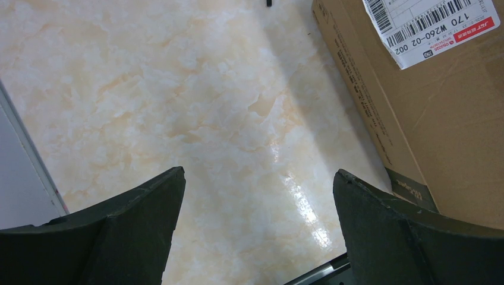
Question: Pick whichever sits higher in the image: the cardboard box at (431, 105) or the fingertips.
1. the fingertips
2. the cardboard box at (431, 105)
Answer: 2.

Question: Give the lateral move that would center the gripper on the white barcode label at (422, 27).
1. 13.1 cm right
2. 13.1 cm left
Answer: 1.

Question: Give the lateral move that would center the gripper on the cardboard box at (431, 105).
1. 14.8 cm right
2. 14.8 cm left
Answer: 1.

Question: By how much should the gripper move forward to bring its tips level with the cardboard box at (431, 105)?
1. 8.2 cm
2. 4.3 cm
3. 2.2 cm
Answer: 1.

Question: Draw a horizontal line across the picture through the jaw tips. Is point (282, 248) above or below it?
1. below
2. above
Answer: 1.

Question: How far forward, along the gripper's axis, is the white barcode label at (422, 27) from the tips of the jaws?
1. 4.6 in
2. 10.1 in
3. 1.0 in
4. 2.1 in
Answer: 1.

